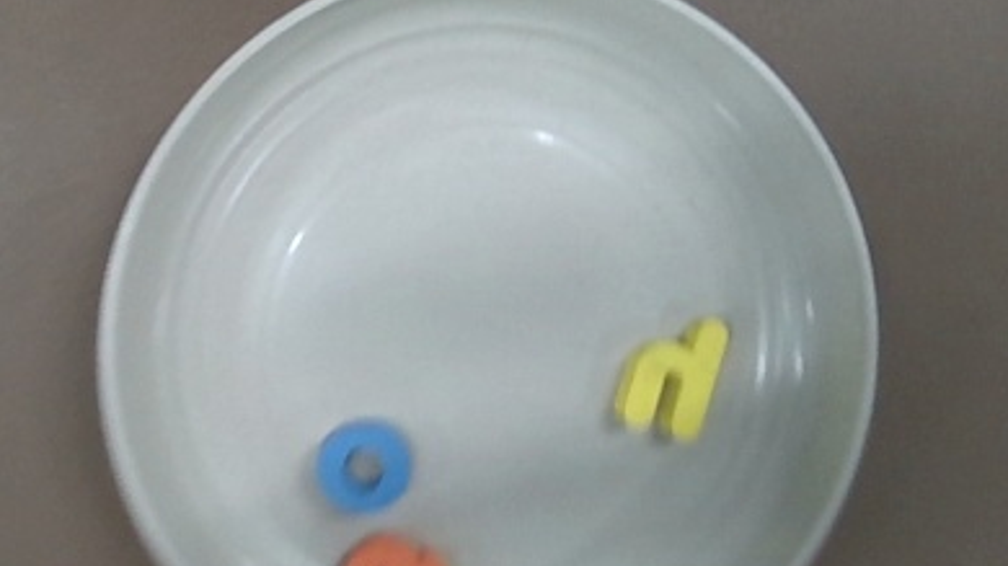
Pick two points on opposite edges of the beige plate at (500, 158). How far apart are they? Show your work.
True size ≈ 19.7 cm
Edges: (123, 494), (850, 196)
Apparent size = √((850 − 123)² + (494 − 196)²) = 786 px
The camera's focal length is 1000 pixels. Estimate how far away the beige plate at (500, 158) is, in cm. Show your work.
Depth = focal length × true size / apparent size = 1000 × 19.7 / 786 = 25.1 cm
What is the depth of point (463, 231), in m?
0.269
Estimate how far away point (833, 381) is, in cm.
26.3
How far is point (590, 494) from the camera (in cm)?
27.7
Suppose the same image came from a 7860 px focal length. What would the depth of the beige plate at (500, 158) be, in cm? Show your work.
Depth = focal length × true size / apparent size = 7860 × 19.7 / 786 = 197.0 cm
